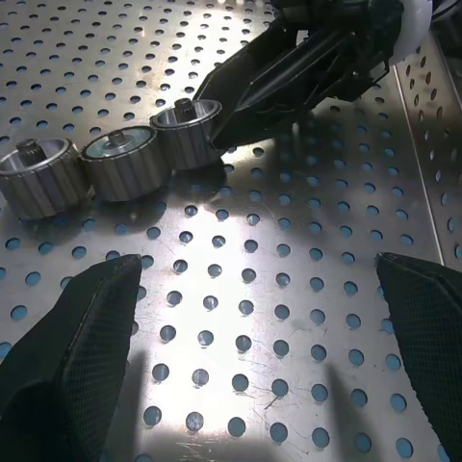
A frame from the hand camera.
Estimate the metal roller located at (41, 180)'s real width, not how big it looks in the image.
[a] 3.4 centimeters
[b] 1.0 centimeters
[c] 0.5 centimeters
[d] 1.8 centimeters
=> [a] 3.4 centimeters
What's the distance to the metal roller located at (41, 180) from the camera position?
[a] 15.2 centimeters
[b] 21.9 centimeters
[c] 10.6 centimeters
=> [a] 15.2 centimeters
